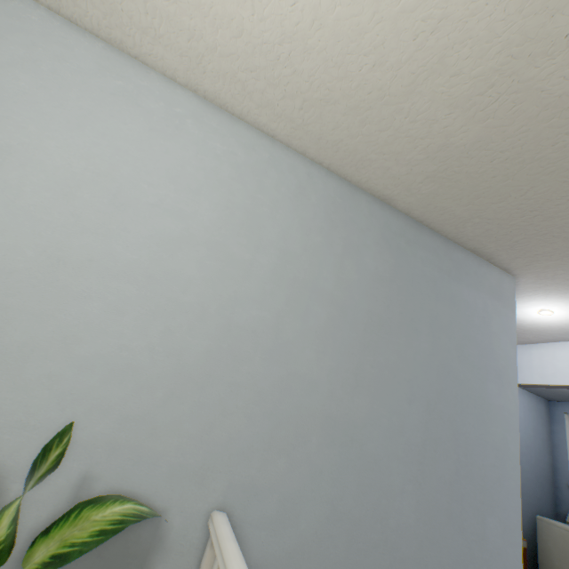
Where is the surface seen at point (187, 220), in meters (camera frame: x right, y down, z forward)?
(-0.44, -0.28, 1.27)

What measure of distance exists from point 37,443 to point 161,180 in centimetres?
106

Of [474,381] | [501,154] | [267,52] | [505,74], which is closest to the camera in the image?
[505,74]

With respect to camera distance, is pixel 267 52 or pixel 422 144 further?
pixel 422 144

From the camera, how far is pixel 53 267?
1.04 meters

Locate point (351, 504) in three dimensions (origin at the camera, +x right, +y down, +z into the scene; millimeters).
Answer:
(281, 920, 1189)

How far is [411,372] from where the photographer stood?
1.48 metres

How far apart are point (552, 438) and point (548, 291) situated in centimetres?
367

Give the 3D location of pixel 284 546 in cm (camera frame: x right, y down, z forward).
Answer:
(0, 98, 106)

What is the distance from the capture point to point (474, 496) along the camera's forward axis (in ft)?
4.64

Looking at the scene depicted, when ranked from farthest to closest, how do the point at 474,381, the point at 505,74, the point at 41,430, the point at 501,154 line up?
the point at 474,381
the point at 501,154
the point at 505,74
the point at 41,430

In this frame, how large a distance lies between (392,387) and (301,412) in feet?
1.66

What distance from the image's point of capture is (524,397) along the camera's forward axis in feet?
13.9

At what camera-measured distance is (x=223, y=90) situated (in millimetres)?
1419

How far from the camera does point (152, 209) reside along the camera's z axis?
1.23 m

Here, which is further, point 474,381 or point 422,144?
point 474,381

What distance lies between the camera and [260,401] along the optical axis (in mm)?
1173

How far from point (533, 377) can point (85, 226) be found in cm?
375

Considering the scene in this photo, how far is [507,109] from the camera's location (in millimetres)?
1138

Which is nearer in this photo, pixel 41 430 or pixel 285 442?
pixel 41 430

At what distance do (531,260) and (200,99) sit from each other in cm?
222

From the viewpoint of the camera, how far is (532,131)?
1179 millimetres

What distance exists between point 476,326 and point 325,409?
1156 mm
